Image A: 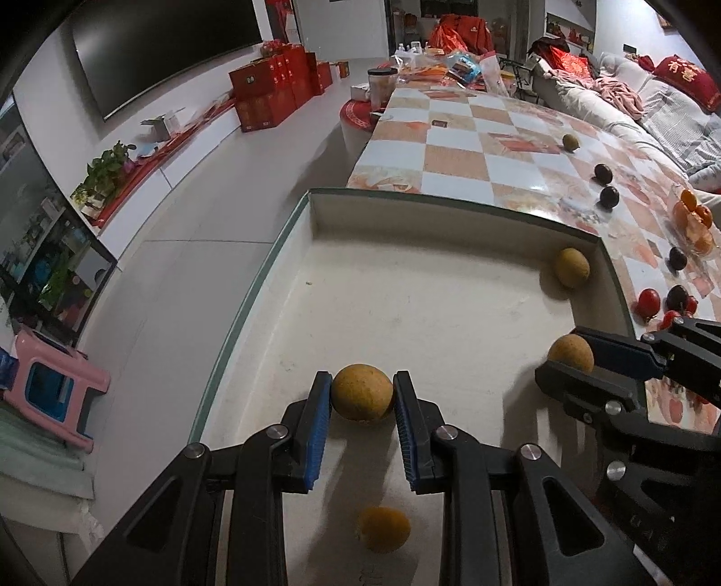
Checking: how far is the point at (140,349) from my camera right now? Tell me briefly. Maybe 0.811 m.
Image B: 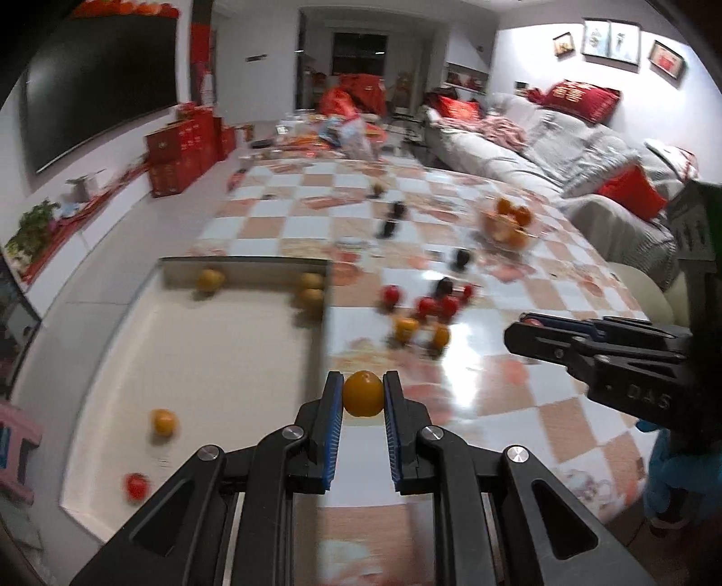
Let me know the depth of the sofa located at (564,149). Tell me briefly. 1.247 m or so.
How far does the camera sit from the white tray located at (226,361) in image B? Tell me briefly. I'd estimate 0.213 m.
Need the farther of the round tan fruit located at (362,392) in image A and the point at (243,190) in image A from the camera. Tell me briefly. The point at (243,190) in image A is further away.
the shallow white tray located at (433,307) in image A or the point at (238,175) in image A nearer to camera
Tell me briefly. That would be the shallow white tray located at (433,307) in image A.
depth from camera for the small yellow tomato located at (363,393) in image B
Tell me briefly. 0.110 m or so.
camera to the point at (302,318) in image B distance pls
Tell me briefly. Maybe 0.256 m.
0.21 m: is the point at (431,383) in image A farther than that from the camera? No
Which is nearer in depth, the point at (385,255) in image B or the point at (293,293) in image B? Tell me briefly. The point at (293,293) in image B is the nearer one.
